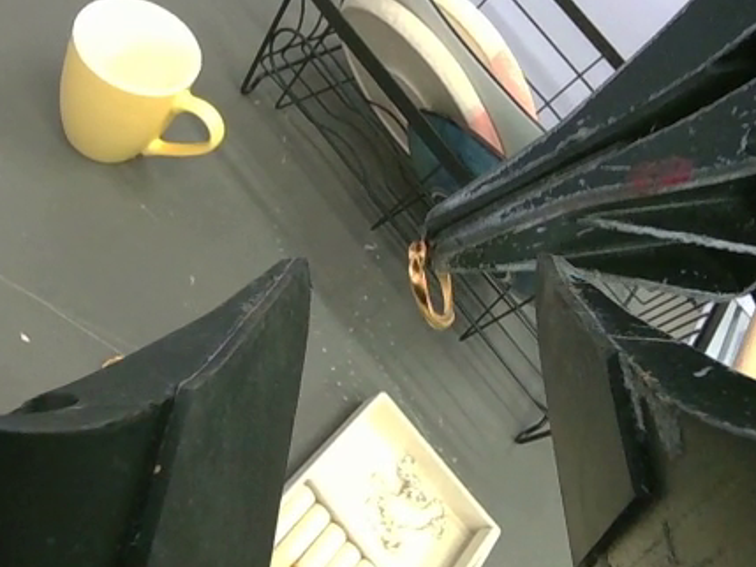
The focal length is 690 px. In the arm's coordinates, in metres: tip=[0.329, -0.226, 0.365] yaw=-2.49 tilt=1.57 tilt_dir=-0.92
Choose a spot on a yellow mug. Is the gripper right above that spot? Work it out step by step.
Yellow mug: pixel (133, 58)
Where the gripper would land: (106, 561)
Offset right in the image: about -0.084 m (measured parallel to the ground, though from here the point appears right of the landing spot)
Offset up in the image: about 0.303 m
Image right, in the arm's axes = (cos(yaw), sin(yaw)) = (cos(-2.49), sin(-2.49)) = (-0.795, -0.606)
Image up, in the arm's axes = (-sin(yaw), cos(yaw)) = (0.606, -0.795)
Move = offset right * image right + offset up * image up = -0.084 * (-0.795, -0.606) + 0.303 * (0.606, -0.795) = (0.250, -0.190) m
Goal = tip + move = (0.329, -0.226) + (0.250, -0.190) = (0.579, -0.416) m
Distance to move = sqrt(0.250^2 + (-0.190)^2) = 0.314 m
Lined up (within 0.02 m)? 0.314 >= 0.02, so no
